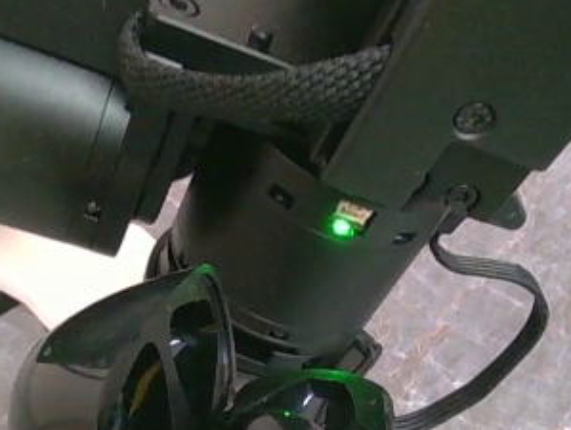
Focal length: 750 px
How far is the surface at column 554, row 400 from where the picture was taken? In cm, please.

Roughly 38.6 cm.

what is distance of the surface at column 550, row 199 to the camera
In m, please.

Roughly 0.516 m.

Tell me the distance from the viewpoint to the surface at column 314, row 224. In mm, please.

Roughly 155 mm.

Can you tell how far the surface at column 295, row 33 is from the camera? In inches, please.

Roughly 5.7 in.

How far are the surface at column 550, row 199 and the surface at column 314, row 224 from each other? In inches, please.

Roughly 15.8 in.

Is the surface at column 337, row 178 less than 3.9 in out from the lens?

Nope.

